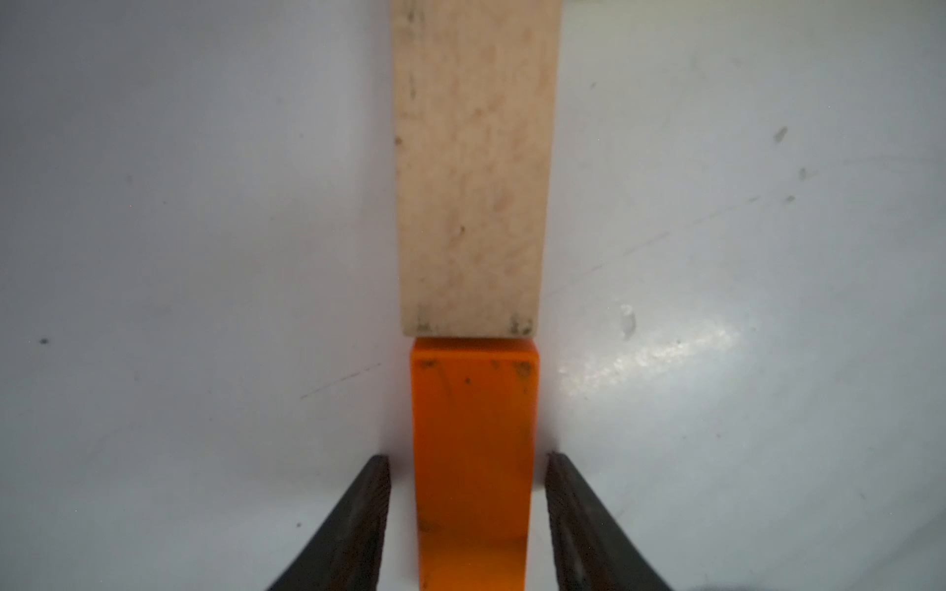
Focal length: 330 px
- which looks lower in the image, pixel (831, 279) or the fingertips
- the fingertips
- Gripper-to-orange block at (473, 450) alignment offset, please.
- right: 0.1 centimeters, up: 2.3 centimeters
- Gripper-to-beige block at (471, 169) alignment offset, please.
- right: 0.0 centimeters, up: 7.9 centimeters
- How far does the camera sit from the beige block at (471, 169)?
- about 6.1 centimeters
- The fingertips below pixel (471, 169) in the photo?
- yes
